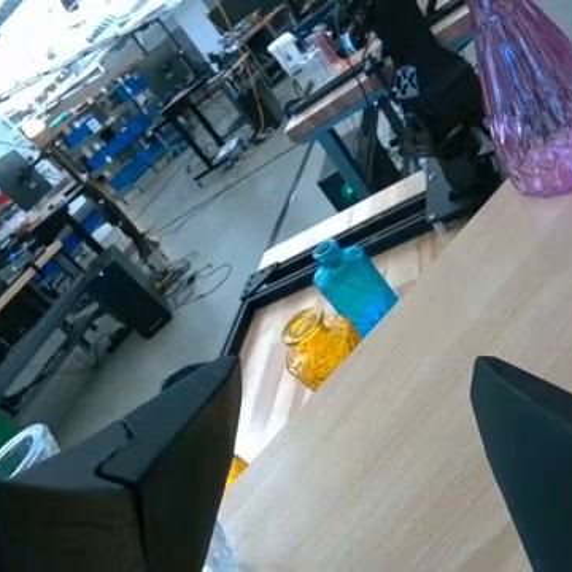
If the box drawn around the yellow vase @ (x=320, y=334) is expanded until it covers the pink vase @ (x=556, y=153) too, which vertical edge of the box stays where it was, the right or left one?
left
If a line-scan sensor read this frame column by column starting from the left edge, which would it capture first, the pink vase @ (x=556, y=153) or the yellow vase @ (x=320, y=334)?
the yellow vase
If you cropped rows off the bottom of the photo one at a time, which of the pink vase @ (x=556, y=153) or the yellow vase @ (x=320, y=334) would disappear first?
the yellow vase
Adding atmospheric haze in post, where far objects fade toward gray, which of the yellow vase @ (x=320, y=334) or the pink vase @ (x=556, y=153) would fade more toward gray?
the yellow vase
